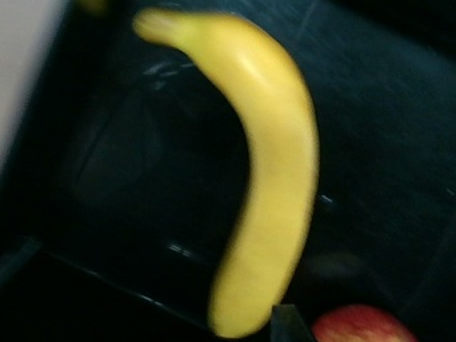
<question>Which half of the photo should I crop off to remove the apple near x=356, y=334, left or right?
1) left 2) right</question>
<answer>2</answer>
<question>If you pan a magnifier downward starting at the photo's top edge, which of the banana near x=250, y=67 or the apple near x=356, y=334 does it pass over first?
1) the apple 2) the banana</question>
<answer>2</answer>
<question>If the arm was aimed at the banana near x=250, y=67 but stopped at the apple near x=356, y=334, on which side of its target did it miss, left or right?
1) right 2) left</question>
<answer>1</answer>
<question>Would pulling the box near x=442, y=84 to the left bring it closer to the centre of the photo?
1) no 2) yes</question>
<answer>2</answer>
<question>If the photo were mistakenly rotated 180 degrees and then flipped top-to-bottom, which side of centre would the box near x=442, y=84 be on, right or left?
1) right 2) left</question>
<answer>2</answer>
